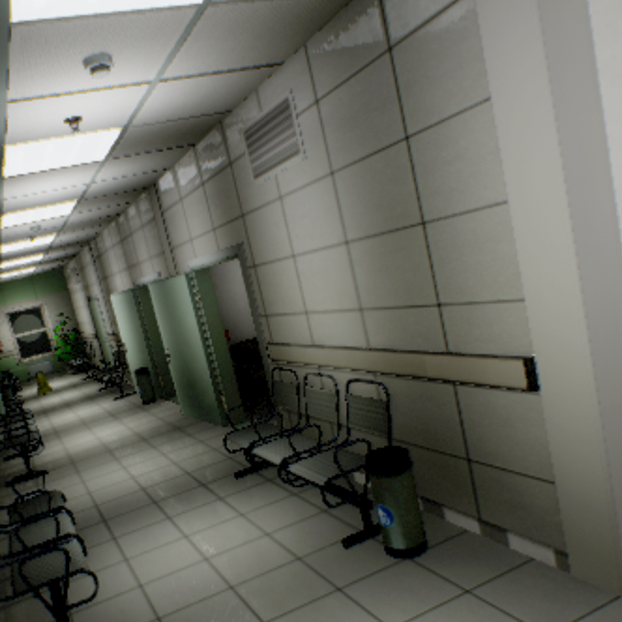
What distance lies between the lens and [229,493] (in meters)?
5.30

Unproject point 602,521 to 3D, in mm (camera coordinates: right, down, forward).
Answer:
(1362, 1026, 3066)

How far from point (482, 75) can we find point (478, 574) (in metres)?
2.59

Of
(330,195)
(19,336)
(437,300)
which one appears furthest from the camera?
(19,336)

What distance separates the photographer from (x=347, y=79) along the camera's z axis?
13.1 ft

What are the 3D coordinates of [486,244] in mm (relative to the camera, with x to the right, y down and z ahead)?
(865, -323, 3335)

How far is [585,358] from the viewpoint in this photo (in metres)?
2.95

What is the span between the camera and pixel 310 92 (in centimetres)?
436

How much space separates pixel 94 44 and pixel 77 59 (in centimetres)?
18

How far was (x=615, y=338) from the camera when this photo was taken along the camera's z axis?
3.02 metres

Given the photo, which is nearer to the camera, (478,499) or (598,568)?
(598,568)

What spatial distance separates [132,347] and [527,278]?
9066 mm

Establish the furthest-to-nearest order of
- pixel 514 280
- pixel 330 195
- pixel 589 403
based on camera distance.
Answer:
1. pixel 330 195
2. pixel 514 280
3. pixel 589 403

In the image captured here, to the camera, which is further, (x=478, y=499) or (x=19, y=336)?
(x=19, y=336)

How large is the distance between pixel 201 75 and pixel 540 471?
3.28 meters

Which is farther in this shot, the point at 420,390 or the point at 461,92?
the point at 420,390

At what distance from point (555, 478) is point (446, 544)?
35.9 inches

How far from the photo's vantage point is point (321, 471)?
164 inches

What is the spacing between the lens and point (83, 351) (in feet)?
59.1

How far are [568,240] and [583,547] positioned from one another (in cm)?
155

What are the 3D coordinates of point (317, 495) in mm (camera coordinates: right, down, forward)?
(32, 1538, 4916)

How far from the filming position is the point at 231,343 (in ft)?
27.5

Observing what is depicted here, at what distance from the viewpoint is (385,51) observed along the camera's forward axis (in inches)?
144
